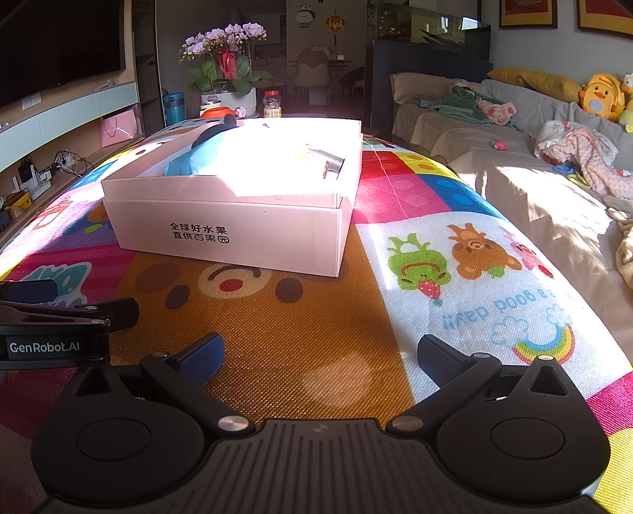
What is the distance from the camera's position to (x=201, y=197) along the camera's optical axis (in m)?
0.175

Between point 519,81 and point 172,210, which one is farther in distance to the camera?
point 519,81

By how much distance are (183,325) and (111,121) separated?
2.569 meters

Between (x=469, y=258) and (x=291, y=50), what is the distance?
5.747m

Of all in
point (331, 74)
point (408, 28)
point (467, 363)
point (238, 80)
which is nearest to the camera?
point (467, 363)

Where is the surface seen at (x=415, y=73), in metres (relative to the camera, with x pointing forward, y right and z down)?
(1.655, 0.662, -1.348)

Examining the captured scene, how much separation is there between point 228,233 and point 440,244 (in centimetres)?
16.3

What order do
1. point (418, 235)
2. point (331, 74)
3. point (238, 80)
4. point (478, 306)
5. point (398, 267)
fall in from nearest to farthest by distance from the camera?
point (478, 306) < point (398, 267) < point (418, 235) < point (238, 80) < point (331, 74)

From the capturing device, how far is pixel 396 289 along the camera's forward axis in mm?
191

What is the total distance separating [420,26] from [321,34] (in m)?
3.511

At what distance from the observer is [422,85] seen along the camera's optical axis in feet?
5.388

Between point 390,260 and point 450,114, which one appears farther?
point 450,114

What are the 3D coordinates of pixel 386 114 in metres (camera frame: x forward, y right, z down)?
(1.972, 0.498, -1.154)

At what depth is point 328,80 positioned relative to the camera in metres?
3.379

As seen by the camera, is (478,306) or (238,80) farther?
(238,80)

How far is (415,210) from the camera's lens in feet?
0.874

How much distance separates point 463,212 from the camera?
0.856 ft

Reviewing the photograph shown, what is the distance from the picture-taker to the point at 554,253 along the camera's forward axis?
19.96 inches

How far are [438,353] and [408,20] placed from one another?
265.0 cm

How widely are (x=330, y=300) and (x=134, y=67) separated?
109.83 inches

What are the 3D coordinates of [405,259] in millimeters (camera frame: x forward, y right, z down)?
(216, 64, -6)

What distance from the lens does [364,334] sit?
162 millimetres

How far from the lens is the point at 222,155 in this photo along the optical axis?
0.640 ft
